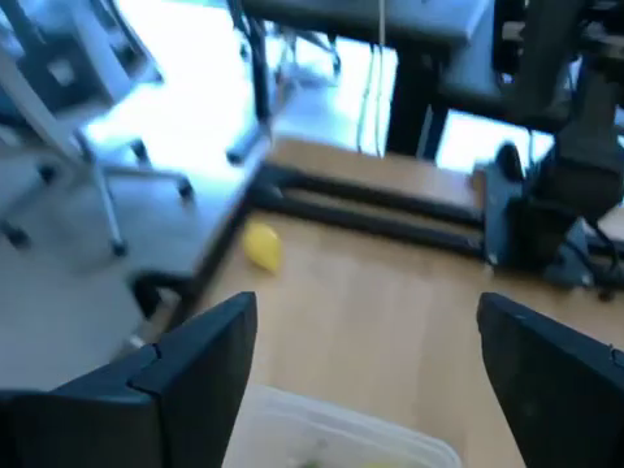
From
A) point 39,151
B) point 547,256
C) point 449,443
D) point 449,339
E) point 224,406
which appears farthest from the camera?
point 39,151

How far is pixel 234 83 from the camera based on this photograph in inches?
95.64

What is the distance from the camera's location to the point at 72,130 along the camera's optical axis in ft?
4.10

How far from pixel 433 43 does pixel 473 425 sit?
551mm

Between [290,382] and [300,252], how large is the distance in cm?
16.2

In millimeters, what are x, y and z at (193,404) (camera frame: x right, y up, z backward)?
(-18, -26, -65)

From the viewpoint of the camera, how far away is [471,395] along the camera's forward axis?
15.41 inches

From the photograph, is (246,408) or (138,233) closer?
(246,408)

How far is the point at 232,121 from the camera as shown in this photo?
2168 mm

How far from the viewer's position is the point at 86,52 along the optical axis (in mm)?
1227

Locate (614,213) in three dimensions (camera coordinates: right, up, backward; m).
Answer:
(0.413, 0.028, -0.552)

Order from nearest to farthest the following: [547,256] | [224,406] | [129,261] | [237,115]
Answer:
1. [224,406]
2. [547,256]
3. [129,261]
4. [237,115]

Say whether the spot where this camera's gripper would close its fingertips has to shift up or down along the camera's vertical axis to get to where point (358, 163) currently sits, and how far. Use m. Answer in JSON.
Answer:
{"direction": "up", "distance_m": 0.123}

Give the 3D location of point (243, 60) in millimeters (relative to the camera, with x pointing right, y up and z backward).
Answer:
(-416, 1064, -2607)

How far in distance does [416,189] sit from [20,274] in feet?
4.90

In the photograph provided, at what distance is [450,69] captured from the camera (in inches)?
27.46

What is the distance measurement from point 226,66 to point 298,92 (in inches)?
19.84

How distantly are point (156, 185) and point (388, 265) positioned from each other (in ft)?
5.07

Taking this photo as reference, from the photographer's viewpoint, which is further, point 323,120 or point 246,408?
point 323,120

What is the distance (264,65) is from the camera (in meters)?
2.14

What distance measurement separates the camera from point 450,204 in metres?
0.54

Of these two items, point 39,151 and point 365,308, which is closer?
point 365,308

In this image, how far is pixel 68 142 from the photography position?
4.105 ft

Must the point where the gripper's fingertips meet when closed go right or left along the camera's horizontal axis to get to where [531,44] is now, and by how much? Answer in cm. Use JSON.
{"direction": "right", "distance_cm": 10.6}

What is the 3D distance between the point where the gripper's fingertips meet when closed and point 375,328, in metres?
0.34

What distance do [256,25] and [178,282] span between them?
58.3 centimetres

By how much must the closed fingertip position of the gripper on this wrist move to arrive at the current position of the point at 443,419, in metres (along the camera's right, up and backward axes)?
(0.105, -0.149, -0.267)
